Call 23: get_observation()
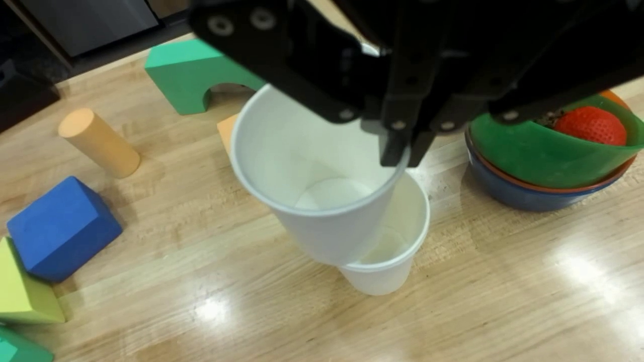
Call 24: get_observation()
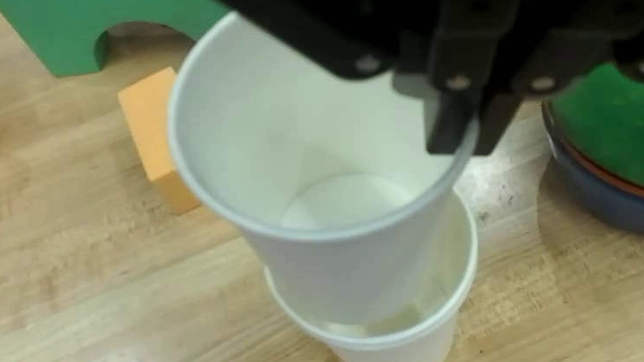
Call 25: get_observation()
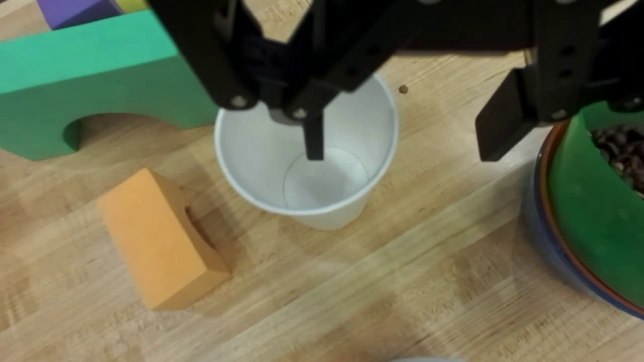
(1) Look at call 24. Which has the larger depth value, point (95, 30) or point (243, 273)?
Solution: point (95, 30)
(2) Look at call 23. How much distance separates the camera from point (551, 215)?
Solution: roughly 32.3 centimeters
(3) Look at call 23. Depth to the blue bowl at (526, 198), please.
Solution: roughly 30.4 centimeters
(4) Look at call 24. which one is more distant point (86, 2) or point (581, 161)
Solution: point (86, 2)
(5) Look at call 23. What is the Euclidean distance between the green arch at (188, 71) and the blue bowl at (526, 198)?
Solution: roughly 36.4 centimeters
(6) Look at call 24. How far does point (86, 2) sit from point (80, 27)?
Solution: roughly 2.5 centimeters
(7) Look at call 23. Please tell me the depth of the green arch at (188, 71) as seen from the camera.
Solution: roughly 41.5 centimeters
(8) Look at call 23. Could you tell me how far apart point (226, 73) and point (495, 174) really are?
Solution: roughly 30.2 centimeters
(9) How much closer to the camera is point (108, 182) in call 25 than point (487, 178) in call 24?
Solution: 6.9 centimeters
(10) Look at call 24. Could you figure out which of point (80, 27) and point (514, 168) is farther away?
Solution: point (80, 27)
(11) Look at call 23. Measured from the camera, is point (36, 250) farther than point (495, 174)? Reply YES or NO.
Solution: YES
